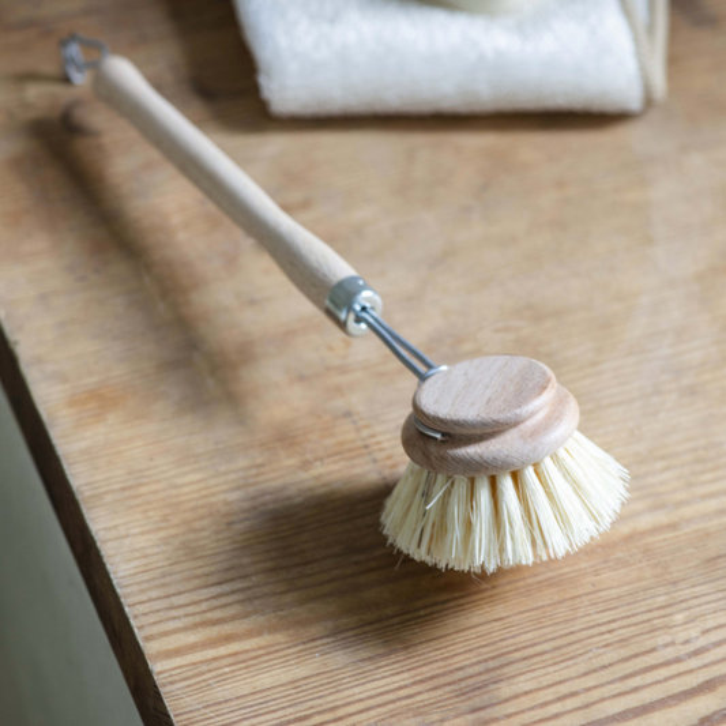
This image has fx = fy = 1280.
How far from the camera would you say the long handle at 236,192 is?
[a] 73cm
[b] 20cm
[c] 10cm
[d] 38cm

d

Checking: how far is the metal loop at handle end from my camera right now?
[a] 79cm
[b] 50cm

b

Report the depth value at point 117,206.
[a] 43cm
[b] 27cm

a

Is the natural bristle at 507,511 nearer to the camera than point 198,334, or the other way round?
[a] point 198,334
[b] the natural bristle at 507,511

b

